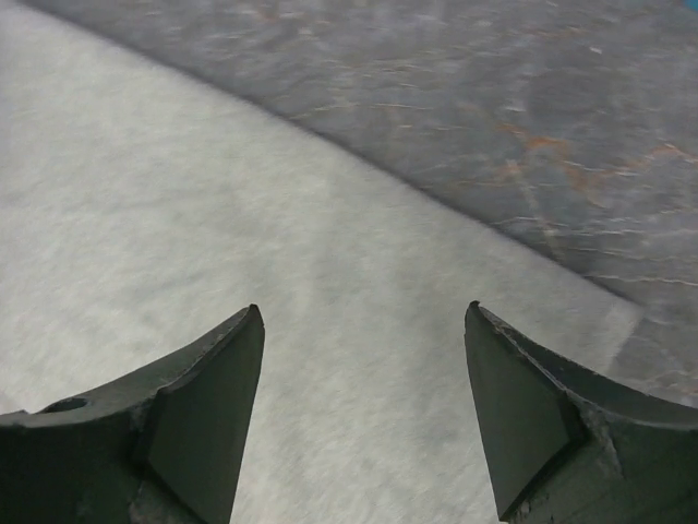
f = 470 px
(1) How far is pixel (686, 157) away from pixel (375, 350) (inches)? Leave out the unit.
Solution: 6.0
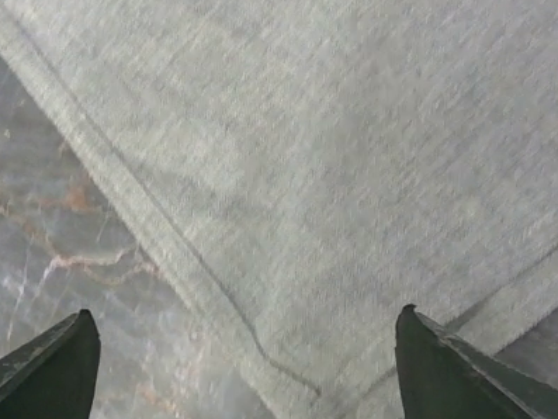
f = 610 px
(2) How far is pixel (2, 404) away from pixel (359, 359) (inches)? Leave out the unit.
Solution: 5.6
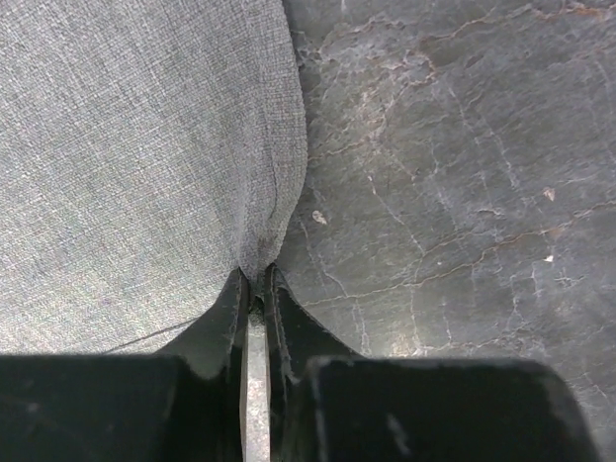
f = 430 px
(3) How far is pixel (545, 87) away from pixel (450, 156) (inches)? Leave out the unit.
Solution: 1.2
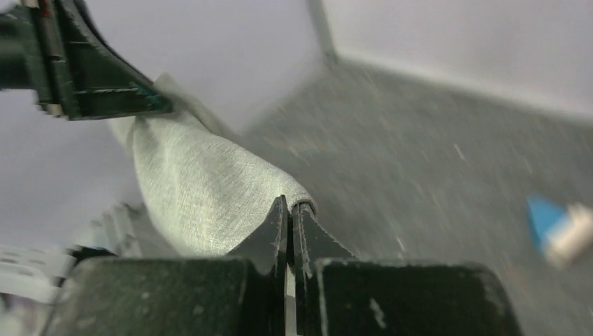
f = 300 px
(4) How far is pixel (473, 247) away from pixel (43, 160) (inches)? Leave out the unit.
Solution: 31.9
